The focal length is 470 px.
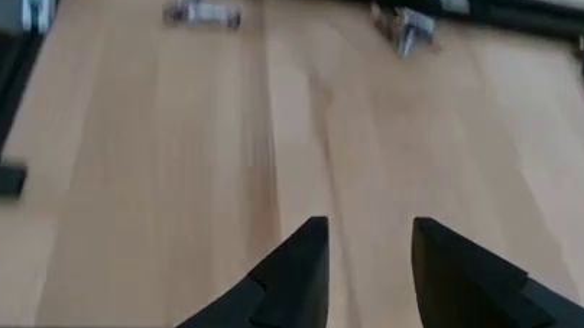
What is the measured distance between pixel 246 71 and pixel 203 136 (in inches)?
3.43

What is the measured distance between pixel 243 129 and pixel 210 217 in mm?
86

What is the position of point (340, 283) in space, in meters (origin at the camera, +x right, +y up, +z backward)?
(0.033, -0.080, -0.315)

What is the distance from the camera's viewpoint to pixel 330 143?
0.391m

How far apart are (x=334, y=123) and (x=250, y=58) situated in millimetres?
101

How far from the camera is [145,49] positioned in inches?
16.04

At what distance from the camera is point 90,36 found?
0.401 meters

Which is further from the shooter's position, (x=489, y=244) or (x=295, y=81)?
(x=295, y=81)

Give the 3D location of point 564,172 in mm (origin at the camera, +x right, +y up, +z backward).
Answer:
(266, -9, -436)

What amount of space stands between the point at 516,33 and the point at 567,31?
0.075 m

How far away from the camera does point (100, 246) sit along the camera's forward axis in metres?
0.296

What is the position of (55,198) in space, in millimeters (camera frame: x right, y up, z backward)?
(-149, -22, -308)

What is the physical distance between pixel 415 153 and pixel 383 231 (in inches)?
3.63

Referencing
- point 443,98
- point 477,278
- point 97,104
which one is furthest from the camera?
point 443,98

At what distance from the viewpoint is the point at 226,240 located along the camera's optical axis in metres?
0.316

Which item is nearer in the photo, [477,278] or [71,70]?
[477,278]

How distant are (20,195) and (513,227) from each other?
0.364 m

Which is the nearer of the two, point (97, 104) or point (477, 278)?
point (477, 278)

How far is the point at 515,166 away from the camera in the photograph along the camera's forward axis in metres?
0.425

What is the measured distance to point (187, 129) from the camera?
0.365 m

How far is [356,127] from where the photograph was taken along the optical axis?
40.8 centimetres

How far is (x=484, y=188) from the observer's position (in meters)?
0.400

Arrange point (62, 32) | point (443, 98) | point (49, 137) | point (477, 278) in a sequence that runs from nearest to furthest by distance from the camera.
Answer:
point (477, 278) → point (49, 137) → point (62, 32) → point (443, 98)
